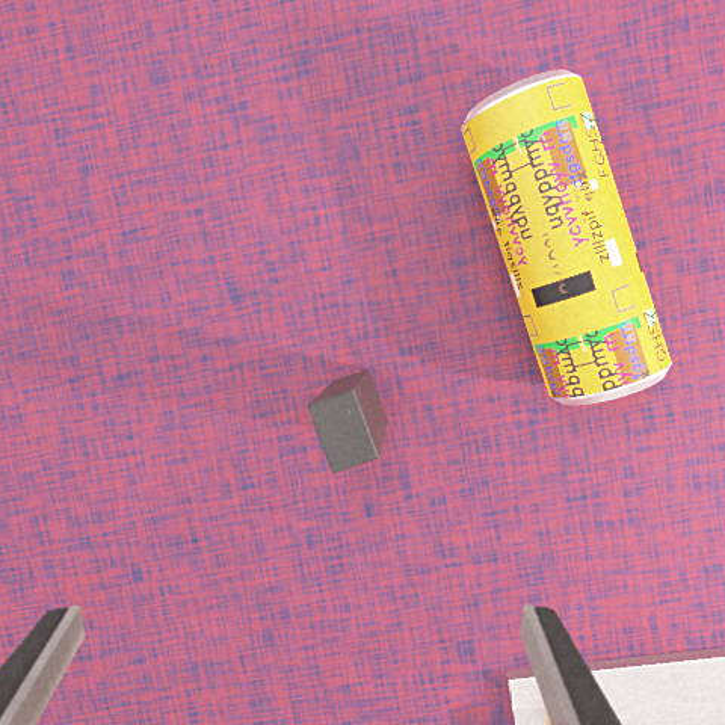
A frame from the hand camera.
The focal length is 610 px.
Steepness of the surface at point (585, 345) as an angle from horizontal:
24°
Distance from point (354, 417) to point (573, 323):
0.098 m
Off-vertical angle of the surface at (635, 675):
89°
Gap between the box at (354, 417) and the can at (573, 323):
0.076 m
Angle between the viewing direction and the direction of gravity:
7°
